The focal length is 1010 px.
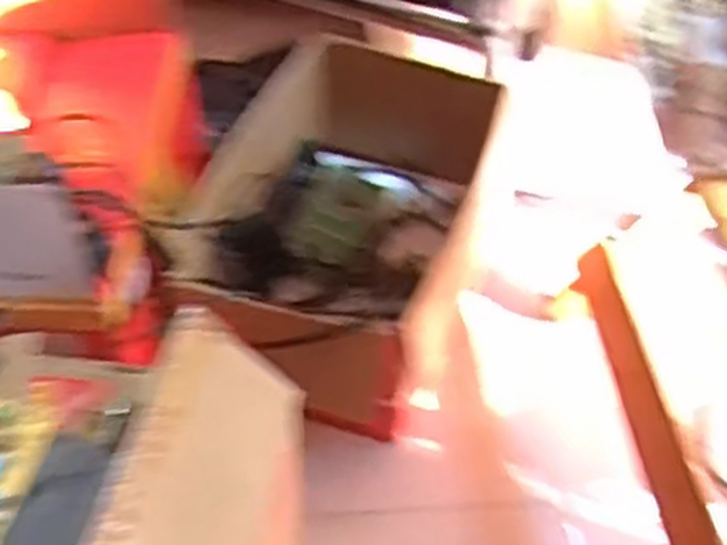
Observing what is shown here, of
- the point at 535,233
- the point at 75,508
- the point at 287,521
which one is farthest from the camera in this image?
the point at 535,233

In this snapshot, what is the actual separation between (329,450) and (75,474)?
47.0cm

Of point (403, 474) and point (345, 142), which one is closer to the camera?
point (403, 474)

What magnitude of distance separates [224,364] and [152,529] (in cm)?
12.3

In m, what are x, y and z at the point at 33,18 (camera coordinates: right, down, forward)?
(-0.348, -0.268, 1.060)

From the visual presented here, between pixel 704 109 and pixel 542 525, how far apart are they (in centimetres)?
58.4

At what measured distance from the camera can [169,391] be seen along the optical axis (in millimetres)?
643

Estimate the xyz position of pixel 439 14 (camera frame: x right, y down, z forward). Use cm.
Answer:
(8.9, -30.0, 116.9)

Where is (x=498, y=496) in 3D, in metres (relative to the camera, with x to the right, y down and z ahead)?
(0.136, 0.225, 1.011)

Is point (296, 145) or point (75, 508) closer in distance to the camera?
point (75, 508)

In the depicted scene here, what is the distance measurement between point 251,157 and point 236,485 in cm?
41.2

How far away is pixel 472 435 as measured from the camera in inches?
41.51

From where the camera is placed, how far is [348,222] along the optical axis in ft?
3.797

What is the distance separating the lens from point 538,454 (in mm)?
1032

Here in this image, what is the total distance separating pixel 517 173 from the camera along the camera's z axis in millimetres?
1151

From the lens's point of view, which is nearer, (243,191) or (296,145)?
(243,191)

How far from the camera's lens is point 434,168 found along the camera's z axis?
1.195m

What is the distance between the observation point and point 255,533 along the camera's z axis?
0.731 meters

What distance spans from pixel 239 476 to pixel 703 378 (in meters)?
0.548

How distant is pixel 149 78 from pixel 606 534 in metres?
0.628

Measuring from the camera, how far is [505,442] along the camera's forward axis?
3.457 ft

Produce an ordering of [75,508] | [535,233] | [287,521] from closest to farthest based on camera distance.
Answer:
[75,508]
[287,521]
[535,233]

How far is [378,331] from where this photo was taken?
2.983 ft
